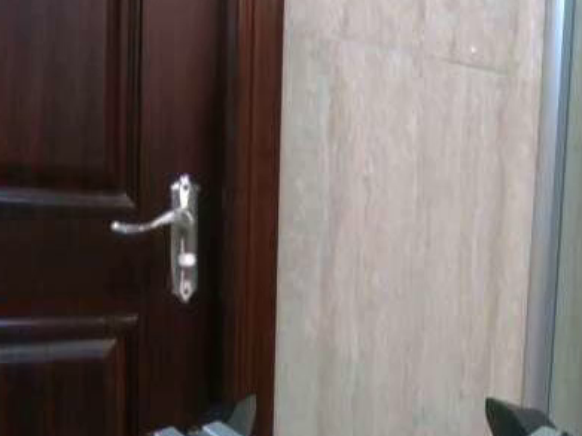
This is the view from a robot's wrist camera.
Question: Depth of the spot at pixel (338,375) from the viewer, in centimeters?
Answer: Looks like 72.2 cm.

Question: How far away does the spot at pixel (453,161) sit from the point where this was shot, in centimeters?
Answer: Estimated at 76.9 cm.

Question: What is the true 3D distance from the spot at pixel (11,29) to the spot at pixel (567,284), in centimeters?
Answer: approx 90.9 cm

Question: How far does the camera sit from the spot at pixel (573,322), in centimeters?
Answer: Its depth is about 81.4 cm.

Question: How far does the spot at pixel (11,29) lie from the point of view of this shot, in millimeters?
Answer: 688 mm from the camera.

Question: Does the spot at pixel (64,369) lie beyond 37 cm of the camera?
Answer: Yes.

